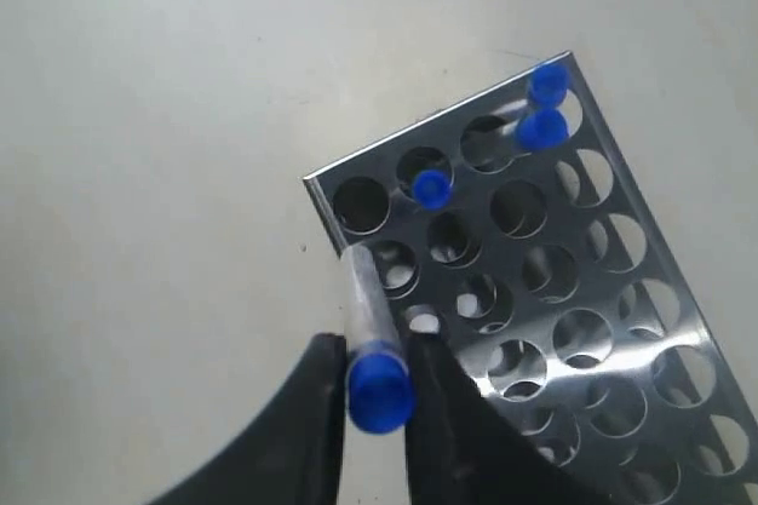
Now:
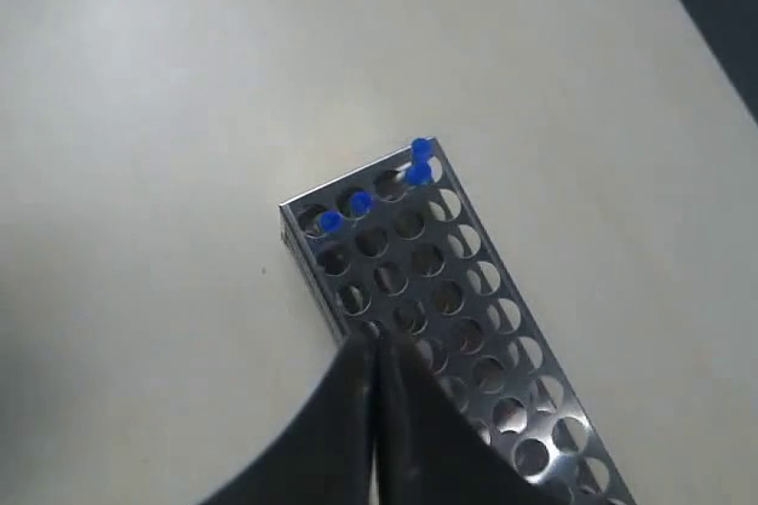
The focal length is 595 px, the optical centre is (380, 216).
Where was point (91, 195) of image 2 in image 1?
[71, 138]
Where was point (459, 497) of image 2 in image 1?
on the gripper
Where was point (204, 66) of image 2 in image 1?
out of view
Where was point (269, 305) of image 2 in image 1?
[312, 297]
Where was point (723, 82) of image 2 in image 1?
out of view
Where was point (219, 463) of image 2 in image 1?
hidden
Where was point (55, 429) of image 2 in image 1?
[43, 447]
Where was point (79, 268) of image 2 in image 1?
[61, 239]
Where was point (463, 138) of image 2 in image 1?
[613, 41]
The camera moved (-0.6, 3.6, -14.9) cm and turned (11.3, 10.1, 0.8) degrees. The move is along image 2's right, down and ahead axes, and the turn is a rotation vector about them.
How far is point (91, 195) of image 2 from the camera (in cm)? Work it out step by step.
Match in image 1: (71, 138)
Lens distortion: small
Corrected for the turn = (71, 138) rotated by (-11.3, -10.1, -0.8) degrees = (-75, 260)
Parallax in x = -75 - 91 = -166 px
Pixels from centre = -75 - 380 = -455 px
Depth = (focal length · move right - pixels from centre · move ahead) / parallax = (595 · (-0.6) - (-455) · (-14.9)) / (-166) = (-357 - 6779.5) / (-166) = -7136.5 / (-166) = 43.0 cm
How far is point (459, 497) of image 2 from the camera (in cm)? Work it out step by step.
Match in image 1: it moves with the camera, so can't triangulate
Depth by eye ≈ 6.5 cm
